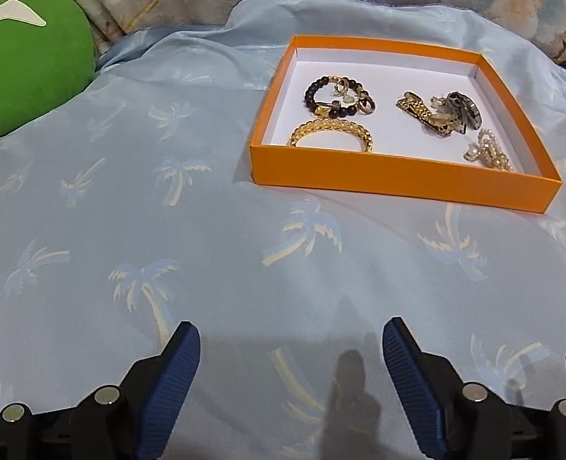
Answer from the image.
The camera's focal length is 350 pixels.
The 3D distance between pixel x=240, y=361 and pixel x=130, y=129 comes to 9 inches.
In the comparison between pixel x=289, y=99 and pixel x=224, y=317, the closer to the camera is pixel x=224, y=317.
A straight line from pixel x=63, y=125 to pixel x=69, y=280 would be 9 inches long.
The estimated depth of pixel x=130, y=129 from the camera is 11 inches.
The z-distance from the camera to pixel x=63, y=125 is 12 inches.
